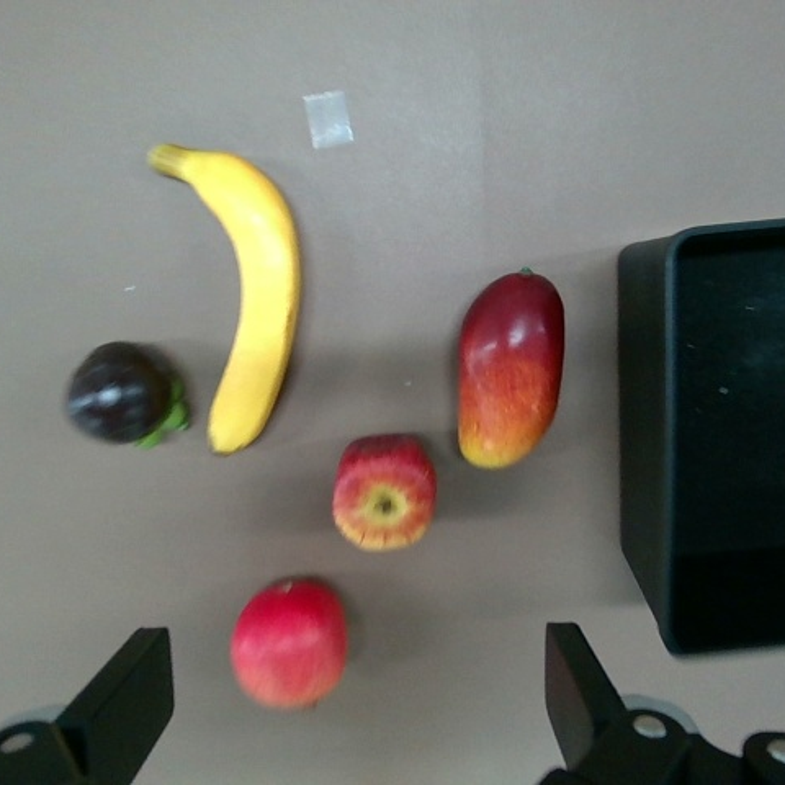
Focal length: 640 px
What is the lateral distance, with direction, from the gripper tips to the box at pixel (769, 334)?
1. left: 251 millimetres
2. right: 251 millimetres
2
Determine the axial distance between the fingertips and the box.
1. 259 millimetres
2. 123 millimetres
1
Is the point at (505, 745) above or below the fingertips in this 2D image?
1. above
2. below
2
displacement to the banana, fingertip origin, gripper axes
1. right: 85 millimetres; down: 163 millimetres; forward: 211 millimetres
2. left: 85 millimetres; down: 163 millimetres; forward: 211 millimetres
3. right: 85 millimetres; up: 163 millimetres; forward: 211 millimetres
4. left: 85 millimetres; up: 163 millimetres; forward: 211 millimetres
4
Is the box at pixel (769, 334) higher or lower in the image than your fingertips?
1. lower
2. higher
2
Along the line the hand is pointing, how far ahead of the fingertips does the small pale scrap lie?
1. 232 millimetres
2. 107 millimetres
1
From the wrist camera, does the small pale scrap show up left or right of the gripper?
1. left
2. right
1
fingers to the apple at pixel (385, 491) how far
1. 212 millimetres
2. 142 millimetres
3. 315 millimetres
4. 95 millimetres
1
